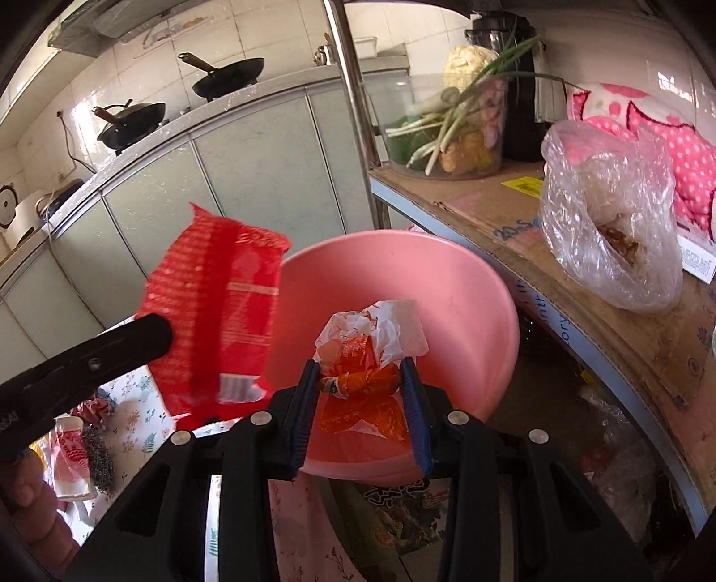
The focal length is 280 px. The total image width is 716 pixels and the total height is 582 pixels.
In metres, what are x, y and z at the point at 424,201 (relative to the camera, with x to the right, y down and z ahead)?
(0.081, -0.117, 0.324)

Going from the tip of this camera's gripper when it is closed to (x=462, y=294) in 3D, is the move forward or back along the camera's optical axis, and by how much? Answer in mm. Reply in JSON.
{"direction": "forward", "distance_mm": 116}

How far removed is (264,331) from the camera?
0.13 metres

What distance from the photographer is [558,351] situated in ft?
1.49

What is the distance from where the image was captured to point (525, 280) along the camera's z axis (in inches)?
7.75

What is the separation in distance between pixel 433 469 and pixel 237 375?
93mm

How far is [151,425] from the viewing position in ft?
0.63

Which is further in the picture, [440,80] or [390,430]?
[440,80]

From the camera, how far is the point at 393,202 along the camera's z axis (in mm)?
416

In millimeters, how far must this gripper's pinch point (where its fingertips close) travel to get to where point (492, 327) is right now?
123

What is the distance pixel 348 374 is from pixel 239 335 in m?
0.05

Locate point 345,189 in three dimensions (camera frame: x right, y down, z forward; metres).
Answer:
(-0.048, -0.383, 0.947)

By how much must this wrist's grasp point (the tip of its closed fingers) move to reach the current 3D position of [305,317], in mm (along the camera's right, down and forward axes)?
(-56, -14, 152)

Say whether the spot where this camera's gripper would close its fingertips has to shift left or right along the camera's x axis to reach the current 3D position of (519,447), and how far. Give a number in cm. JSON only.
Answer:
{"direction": "right", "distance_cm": 4.8}

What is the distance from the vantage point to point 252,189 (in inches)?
32.52

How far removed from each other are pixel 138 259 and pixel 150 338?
3.344 ft

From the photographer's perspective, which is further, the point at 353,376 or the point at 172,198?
the point at 172,198

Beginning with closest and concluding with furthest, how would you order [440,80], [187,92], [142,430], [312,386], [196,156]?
[312,386]
[142,430]
[440,80]
[196,156]
[187,92]

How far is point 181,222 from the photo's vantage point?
78.4 centimetres

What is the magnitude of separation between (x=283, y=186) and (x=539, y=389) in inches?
36.40

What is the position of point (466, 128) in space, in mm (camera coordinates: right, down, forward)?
(141, -218, 292)

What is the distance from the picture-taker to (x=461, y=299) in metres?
0.25

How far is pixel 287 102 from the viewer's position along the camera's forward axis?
69.6 cm

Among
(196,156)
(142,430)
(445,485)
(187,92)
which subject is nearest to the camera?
(142,430)

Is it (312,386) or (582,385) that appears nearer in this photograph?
(312,386)

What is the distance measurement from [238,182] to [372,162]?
55.6cm

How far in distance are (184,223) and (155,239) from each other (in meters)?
0.13
